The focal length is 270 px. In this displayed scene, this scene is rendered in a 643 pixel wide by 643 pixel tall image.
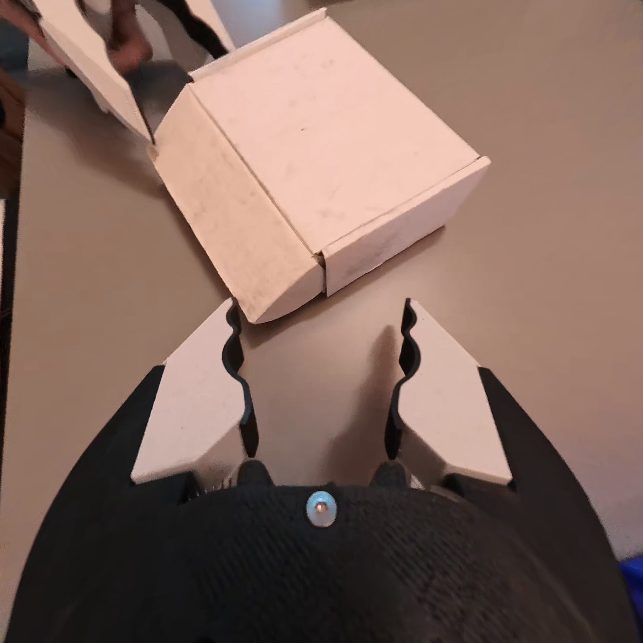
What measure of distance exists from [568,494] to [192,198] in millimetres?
205

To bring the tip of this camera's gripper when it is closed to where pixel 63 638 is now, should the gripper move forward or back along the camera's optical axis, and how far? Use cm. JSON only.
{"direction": "back", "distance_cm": 11.6}

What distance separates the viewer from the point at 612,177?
0.200 meters

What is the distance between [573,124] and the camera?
21.5 centimetres

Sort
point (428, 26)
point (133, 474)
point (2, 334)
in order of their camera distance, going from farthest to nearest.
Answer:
point (428, 26)
point (2, 334)
point (133, 474)

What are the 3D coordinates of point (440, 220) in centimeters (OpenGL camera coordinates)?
(7.7, 6.5, -17.4)

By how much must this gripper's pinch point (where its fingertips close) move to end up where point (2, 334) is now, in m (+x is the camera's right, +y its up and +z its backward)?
(-0.262, -0.025, -0.069)

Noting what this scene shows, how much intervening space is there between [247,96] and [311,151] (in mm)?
59

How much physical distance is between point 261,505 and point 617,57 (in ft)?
1.377

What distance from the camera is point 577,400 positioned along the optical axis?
15.6 cm

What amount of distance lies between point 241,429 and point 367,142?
156 millimetres

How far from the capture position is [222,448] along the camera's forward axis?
0.215 ft

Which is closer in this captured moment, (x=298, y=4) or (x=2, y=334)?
(x=2, y=334)

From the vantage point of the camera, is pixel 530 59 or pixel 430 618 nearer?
pixel 430 618

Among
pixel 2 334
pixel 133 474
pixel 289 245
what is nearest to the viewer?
pixel 133 474

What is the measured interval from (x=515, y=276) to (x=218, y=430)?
0.657ft

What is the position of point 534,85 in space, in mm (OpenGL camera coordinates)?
(181, 200, -229)

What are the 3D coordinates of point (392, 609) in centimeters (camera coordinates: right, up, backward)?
(1.0, -4.2, -3.9)

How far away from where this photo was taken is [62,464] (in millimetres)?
155

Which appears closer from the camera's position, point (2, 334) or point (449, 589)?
point (449, 589)

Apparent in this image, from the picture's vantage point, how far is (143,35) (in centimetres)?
21.4

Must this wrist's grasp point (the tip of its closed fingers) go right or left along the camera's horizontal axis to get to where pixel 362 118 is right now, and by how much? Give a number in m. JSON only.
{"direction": "right", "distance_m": 0.023}

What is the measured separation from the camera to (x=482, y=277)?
181 millimetres

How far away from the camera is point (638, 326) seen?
167 mm

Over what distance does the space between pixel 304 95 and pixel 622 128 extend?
0.254 m

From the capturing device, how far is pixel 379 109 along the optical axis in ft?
0.510

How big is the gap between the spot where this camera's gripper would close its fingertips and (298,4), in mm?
327
